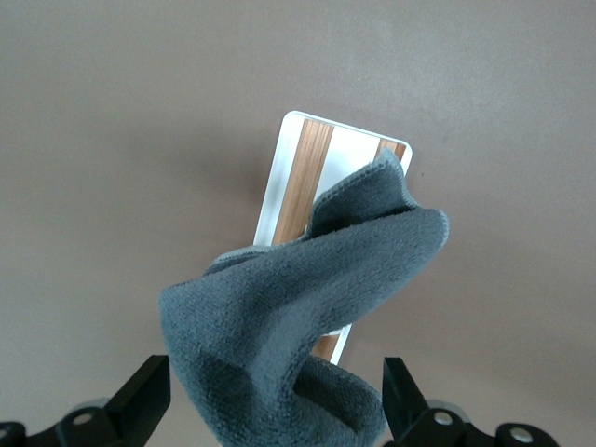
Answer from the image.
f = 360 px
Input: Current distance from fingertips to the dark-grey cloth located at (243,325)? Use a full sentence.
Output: The separation between the fingertips and the dark-grey cloth located at (243,325) measures 0.027 meters.
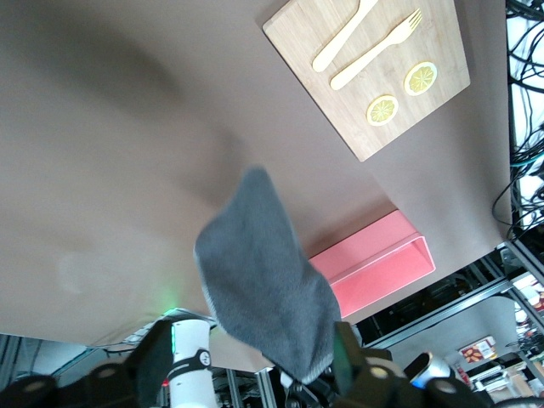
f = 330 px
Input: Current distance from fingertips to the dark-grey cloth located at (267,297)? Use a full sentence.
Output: The separation between the fingertips and the dark-grey cloth located at (267,297) measures 0.115 meters.
